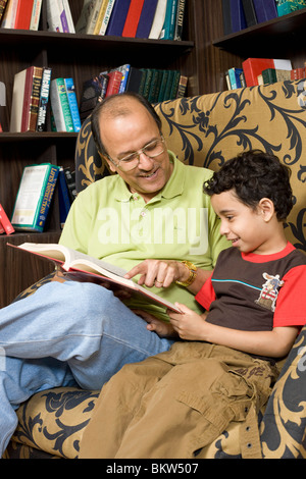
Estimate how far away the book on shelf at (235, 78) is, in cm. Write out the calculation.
Edge pixels: (233, 67), (233, 89)
Real span ≈ 10.0 cm
Span in the image = 89 − 67 = 22 px
Focal length ≈ 550 px
Distance = focal length × real span ÷ span in the image = 550 × 10.0 ÷ 22 = 250.0 cm
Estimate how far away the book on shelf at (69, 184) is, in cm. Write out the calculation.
Edge pixels: (65, 167), (72, 202)
Real span ≈ 16.4 cm
Span in the image = √((72 − 65)² + (202 − 167)²) = 36 px
Distance = focal length × real span ÷ span in the image = 550 × 16.4 ÷ 36 = 250.6 cm
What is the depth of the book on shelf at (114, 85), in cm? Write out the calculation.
Edge pixels: (114, 70), (111, 96)
Real span ≈ 11.6 cm
Span in the image = √((114 − 111)² + (96 − 70)²) = 26 px
Distance = focal length × real span ÷ span in the image = 550 × 11.6 ÷ 26 = 245.4 cm
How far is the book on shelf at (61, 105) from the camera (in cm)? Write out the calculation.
Edge pixels: (54, 79), (65, 132)
Real span ≈ 24.8 cm
Span in the image = √((65 − 54)² + (132 − 79)²) = 54 px
Distance = focal length × real span ÷ span in the image = 550 × 24.8 ÷ 54 = 252.6 cm
